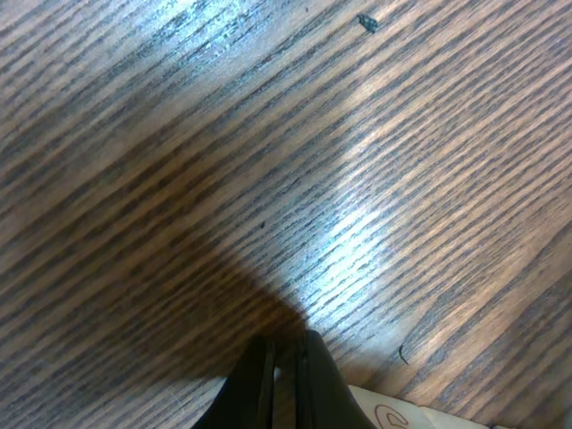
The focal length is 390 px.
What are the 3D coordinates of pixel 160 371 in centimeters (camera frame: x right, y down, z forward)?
(-3.0, 3.8, 9.2)

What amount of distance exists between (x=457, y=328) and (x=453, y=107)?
59mm

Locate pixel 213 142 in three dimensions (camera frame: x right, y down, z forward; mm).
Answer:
(-15, -15, 81)

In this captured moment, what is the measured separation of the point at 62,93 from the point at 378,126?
65 millimetres

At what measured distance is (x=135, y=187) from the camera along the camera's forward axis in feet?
0.262

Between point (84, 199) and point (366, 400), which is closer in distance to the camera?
point (84, 199)

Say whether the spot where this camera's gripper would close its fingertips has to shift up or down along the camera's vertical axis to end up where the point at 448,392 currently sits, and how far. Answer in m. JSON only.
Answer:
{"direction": "down", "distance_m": 0.018}

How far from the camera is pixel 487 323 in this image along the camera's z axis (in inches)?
4.30

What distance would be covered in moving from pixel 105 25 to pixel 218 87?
2.3cm

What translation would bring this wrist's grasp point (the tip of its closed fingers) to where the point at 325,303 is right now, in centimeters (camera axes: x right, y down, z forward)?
(1.3, -1.2, 0.1)

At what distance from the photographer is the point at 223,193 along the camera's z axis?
84 mm

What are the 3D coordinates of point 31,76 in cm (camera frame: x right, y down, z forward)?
(-4.8, -2.6, 7.1)

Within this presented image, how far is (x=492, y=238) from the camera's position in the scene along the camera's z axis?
0.102 meters

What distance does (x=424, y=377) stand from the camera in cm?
10.9

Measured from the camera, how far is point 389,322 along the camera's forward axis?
10.2 centimetres

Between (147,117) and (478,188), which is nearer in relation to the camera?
(147,117)

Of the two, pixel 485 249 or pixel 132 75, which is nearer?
pixel 132 75

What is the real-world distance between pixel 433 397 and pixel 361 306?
0.039 meters

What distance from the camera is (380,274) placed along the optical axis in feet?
0.321

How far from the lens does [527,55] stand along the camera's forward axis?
9.1 cm

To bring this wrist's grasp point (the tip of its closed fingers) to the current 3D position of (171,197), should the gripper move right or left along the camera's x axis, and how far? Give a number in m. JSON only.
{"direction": "left", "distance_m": 0.021}

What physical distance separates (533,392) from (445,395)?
3.1 centimetres

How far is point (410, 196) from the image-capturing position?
9.4 cm

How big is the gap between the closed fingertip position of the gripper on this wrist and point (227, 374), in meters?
0.013
